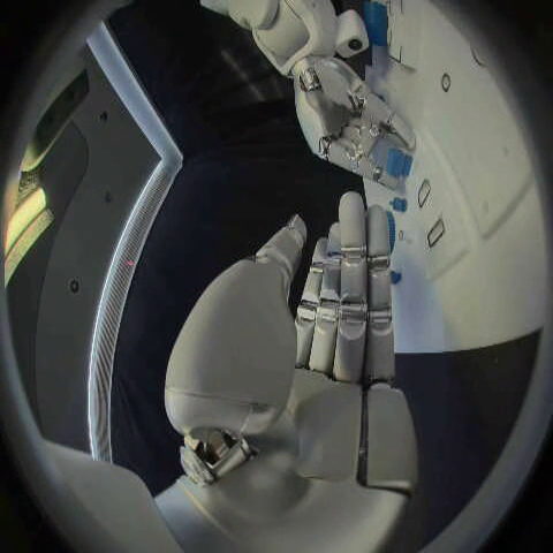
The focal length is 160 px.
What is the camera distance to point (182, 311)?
66.1cm

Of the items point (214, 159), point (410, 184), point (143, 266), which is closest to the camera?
point (410, 184)

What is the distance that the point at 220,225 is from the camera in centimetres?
78.1

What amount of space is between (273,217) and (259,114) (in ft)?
2.528

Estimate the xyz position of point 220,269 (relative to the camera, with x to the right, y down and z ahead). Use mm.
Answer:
(-262, -24, 688)

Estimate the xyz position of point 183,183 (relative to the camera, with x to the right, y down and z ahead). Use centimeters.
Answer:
(-76.8, -59.6, 106.3)

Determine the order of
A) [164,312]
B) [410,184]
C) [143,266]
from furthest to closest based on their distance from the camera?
1. [143,266]
2. [164,312]
3. [410,184]

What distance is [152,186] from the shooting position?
1.008m

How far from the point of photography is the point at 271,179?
0.802 metres

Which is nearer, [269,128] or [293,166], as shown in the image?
[293,166]

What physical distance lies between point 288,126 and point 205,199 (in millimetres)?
720

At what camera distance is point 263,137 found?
0.969 metres

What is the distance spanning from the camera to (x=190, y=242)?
0.796 metres

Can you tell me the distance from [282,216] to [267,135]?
65.5 centimetres

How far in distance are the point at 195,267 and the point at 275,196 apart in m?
0.494

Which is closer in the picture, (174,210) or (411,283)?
(411,283)

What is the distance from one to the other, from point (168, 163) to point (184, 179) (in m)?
0.344

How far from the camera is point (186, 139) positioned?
1.130m

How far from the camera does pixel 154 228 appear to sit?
95.7cm

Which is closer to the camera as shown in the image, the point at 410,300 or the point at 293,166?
the point at 410,300

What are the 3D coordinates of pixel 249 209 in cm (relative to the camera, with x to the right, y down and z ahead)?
(-14.7, -27.0, 76.7)

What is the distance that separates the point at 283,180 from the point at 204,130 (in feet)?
3.107

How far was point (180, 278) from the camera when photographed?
72.9 centimetres
